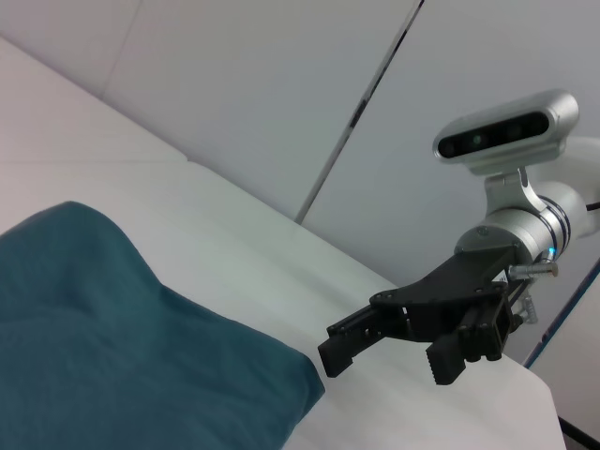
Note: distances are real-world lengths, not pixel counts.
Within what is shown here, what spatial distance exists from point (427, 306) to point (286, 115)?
54.4 cm

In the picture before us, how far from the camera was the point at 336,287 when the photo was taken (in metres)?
0.667

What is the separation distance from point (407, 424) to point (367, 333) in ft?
0.444

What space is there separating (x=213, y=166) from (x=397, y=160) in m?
0.278

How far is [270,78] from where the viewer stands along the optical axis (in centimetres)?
82.7

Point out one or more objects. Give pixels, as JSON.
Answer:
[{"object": "shirt", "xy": [123, 356]}]

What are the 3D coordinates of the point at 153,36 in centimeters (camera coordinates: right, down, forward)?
(-21.3, -29.3, 87.2)

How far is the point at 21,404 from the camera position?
0.280 metres

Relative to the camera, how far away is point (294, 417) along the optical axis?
0.365m

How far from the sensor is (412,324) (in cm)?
34.4

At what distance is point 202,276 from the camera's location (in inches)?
20.24

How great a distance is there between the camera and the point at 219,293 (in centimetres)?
49.9

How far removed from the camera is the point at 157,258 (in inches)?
19.74

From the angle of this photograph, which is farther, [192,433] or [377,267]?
[377,267]

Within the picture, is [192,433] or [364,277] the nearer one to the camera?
[192,433]

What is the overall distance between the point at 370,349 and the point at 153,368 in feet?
0.845

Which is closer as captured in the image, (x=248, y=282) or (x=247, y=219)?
(x=248, y=282)

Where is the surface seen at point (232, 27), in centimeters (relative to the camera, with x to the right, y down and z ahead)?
(-8.8, -29.2, 83.3)
